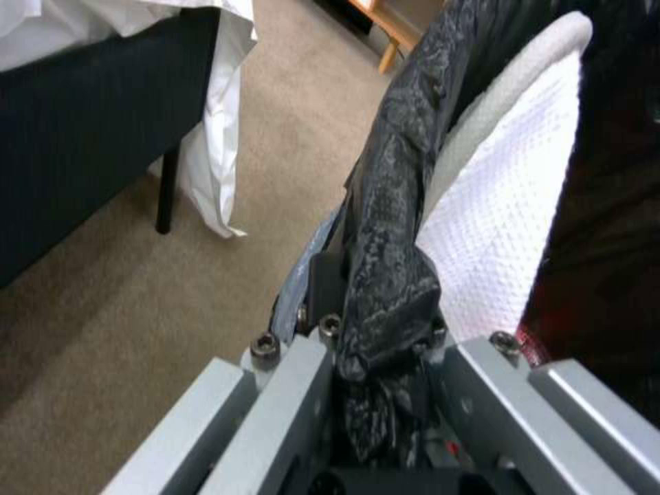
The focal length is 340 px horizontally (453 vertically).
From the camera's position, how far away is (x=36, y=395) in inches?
16.92

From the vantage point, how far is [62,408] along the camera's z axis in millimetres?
435

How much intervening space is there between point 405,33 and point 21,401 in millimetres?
1650

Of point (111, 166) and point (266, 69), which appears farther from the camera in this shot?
point (266, 69)

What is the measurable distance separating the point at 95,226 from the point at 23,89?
0.381m

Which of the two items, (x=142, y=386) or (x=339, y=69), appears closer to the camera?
(x=142, y=386)

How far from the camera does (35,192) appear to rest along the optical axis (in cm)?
29.8

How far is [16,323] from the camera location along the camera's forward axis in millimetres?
459

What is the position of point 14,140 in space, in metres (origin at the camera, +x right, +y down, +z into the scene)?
(-0.248, -0.061, 0.260)

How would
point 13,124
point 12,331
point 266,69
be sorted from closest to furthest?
point 13,124 < point 12,331 < point 266,69

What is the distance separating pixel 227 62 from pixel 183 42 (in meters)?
0.114

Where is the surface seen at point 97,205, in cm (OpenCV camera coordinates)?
(-27.3, -3.4, 38.8)

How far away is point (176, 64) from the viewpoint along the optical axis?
0.417 metres

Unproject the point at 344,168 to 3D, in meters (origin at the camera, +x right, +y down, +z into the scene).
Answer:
(0.040, -0.174, 1.021)

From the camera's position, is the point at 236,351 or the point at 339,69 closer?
the point at 236,351

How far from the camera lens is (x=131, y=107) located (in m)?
0.373

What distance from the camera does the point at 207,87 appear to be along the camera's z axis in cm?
52.2

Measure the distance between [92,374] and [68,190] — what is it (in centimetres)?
23.5

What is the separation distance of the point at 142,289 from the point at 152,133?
226mm

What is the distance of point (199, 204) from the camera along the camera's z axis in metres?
0.650

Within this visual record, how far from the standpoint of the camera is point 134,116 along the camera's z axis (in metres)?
0.384

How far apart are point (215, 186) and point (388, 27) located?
4.017 feet

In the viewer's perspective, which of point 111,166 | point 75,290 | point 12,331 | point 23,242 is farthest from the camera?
point 75,290
